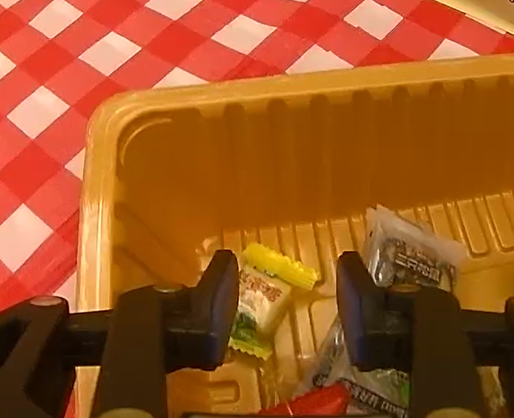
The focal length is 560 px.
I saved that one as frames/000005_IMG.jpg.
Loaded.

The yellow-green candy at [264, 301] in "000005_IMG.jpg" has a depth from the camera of 0.22 m.
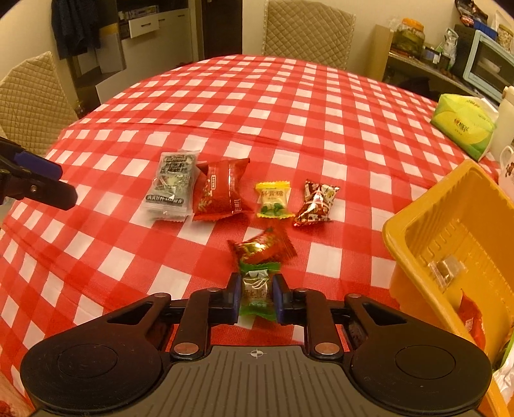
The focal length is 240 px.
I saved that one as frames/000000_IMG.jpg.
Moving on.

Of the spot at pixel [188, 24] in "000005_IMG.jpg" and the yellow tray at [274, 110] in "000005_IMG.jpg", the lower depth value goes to the yellow tray at [274, 110] in "000005_IMG.jpg".
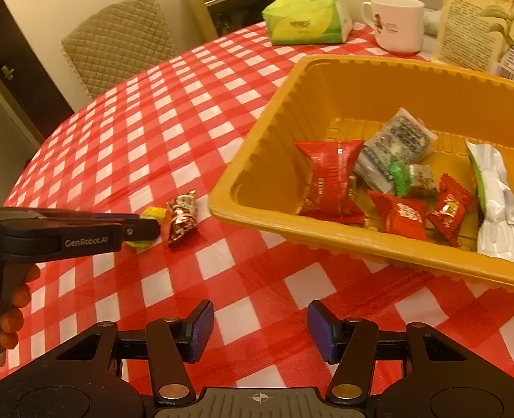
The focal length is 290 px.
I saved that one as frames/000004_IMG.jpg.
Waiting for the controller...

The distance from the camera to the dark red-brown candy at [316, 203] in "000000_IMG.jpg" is 0.21 m.
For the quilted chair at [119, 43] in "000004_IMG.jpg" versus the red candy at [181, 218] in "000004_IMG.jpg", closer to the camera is the red candy.
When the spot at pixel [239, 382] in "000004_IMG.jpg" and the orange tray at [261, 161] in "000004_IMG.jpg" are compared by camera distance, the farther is the orange tray at [261, 161] in "000004_IMG.jpg".
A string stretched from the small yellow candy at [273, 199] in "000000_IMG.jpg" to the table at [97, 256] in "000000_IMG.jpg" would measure 0.17 m.
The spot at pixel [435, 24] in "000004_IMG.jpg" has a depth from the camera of 0.40 m.
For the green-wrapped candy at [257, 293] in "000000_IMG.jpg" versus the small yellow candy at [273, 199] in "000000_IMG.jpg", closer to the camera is the green-wrapped candy.
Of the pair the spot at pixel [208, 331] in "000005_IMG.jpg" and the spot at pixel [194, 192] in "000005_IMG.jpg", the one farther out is the spot at pixel [194, 192] in "000005_IMG.jpg".
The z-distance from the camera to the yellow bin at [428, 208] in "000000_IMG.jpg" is 0.14 m.
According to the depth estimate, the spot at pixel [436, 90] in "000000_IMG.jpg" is 0.92 m from the camera.
